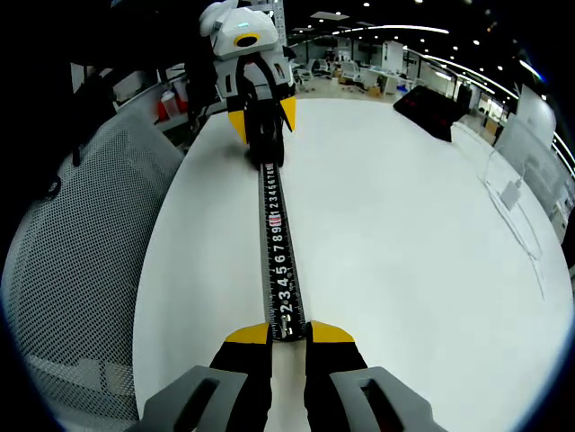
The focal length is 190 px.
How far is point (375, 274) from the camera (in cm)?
14.8
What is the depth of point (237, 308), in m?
0.137
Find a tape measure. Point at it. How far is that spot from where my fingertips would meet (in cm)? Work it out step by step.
Where the fingertips would meet: at (294, 316), depth ≈ 12.5 cm
Tape measure: at (286, 319), depth ≈ 11.8 cm
Forward = object depth - fingertip depth = 11.8 - 12.5 = -0.7 cm
Right of the fingertips ≈ -0.6 cm
Down from the fingertips ≈ -0.1 cm
Straight-line distance = √(forward² + right² + down²) = √((-0.7)² + (-0.6)² + (-0.1)²) = 0.9 cm
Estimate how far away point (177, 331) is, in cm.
12.3
